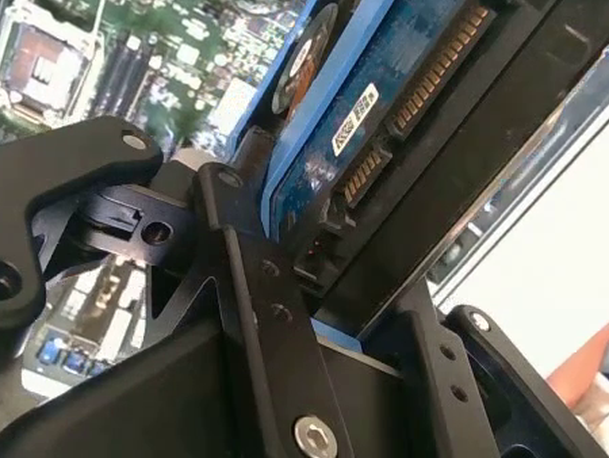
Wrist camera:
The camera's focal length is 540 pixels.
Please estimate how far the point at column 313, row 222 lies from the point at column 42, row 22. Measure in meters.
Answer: Straight line: 0.383 m.
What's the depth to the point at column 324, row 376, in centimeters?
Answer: It's about 7.8 cm away.
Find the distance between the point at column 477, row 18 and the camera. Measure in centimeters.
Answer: The camera is 8.7 cm from the point at column 477, row 18.
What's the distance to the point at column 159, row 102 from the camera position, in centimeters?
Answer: Around 43.5 cm.
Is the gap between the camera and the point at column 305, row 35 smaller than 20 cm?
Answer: Yep.
